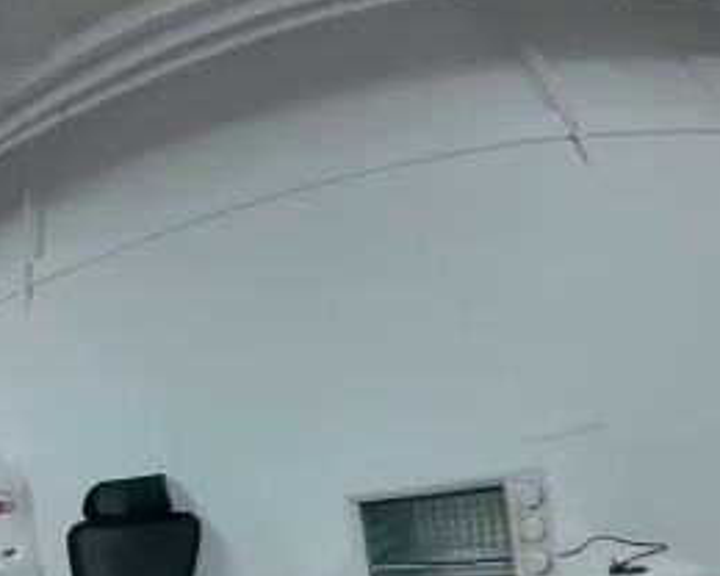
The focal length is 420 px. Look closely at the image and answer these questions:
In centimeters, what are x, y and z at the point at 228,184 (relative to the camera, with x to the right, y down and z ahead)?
(-52.9, -45.2, 174.2)

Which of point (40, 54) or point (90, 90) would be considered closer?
point (40, 54)

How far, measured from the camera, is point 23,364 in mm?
1492

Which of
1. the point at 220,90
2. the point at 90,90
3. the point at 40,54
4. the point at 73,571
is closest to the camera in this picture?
the point at 73,571

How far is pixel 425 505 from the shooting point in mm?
999

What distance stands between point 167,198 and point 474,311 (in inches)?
52.43

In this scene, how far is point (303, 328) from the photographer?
146.1 cm

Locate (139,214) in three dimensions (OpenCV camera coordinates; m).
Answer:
(-0.945, -0.369, 1.734)

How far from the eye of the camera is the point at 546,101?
5.894ft

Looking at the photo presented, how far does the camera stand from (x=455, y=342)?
4.633 ft

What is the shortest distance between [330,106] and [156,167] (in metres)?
0.822

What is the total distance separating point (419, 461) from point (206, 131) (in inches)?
65.87

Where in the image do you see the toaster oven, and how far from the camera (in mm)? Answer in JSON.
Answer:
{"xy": [452, 538], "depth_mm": 940}

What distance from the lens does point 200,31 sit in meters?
1.537

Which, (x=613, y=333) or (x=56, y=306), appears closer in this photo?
(x=613, y=333)

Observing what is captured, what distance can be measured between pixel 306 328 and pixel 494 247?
2.349 ft

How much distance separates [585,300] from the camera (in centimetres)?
144.6

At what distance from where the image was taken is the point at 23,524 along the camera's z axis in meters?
1.172
